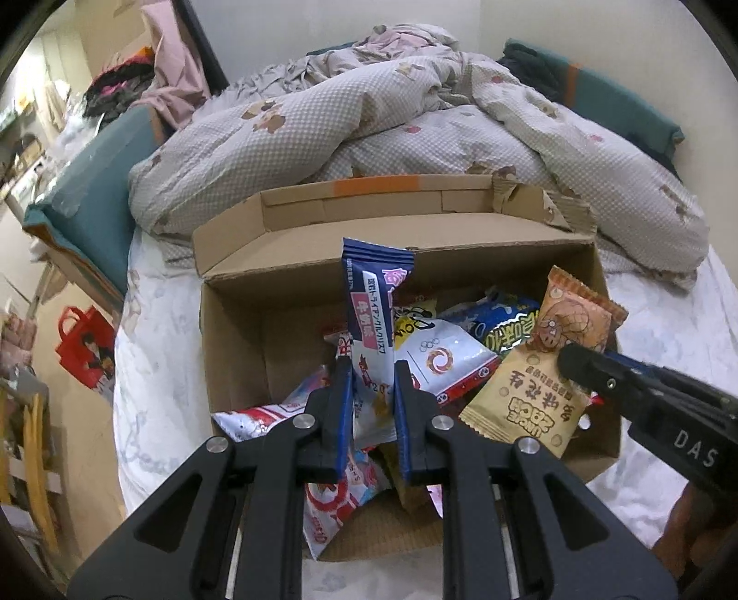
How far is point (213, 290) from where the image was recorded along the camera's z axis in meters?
0.154

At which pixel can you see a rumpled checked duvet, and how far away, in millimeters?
(415,124), 406 millimeters

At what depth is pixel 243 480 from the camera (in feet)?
0.206

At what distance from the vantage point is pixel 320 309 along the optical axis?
0.249 metres

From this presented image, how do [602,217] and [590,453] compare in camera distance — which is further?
[602,217]

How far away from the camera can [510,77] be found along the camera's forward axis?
1.417 feet

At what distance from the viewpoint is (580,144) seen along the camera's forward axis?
0.290 metres

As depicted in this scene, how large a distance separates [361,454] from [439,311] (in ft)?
0.459

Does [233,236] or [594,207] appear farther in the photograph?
[594,207]

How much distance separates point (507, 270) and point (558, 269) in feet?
0.237

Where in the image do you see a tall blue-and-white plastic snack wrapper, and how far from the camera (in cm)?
(371,304), 10.2 cm

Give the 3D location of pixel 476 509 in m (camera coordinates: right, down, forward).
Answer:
(0.022, 0.045, 0.045)

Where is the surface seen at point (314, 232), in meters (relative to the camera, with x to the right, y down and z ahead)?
(-0.051, -0.058, 0.250)

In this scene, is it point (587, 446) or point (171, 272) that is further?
point (171, 272)

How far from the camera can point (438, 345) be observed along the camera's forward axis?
0.567 ft

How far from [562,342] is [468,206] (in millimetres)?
239

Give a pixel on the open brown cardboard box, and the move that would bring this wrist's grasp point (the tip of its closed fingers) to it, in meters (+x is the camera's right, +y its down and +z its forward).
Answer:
[240,333], offset (-0.094, -0.009, 0.058)

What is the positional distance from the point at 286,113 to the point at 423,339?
0.320 metres

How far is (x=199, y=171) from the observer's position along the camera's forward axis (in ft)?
1.012

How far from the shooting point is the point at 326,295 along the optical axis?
8.48 inches
